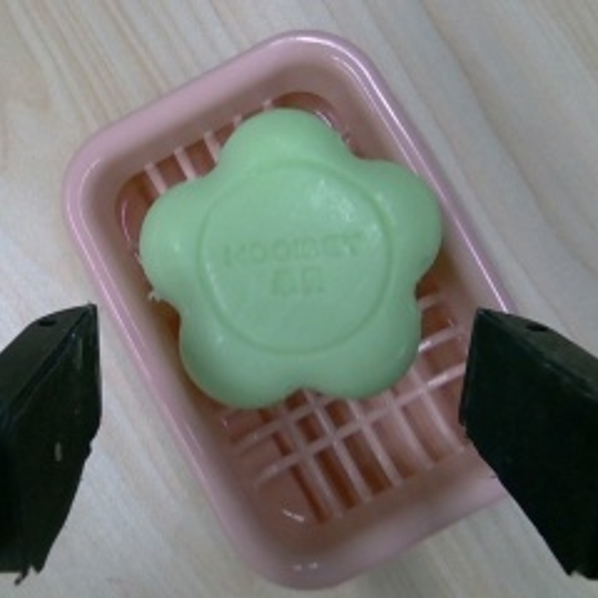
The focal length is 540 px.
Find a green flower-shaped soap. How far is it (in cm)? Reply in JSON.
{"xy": [287, 257], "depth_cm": 10.8}
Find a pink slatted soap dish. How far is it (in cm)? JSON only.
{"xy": [110, 163], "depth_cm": 13.2}
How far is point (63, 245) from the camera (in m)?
0.16
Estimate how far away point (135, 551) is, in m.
0.16
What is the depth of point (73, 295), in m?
0.16
